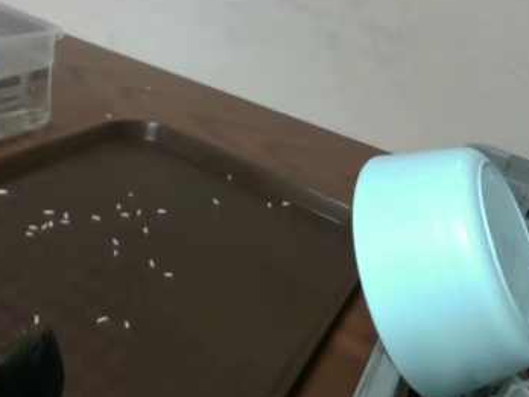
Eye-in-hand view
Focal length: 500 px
Determine whether the gripper is lined up with the white cup to a tolerance of 30 millimeters. Return a boolean.

False

If the end effector travels 40 millimeters straight along where it's pointed, does it stop short of the white cup? Return a boolean.

True

